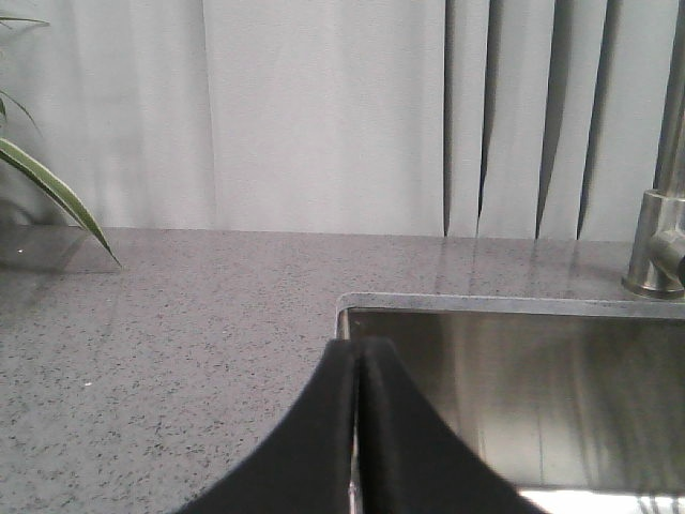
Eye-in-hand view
sideways move needed to align with the green plant leaf seen at (55, 189) in metres? Round it.
0.23 meters to the left.
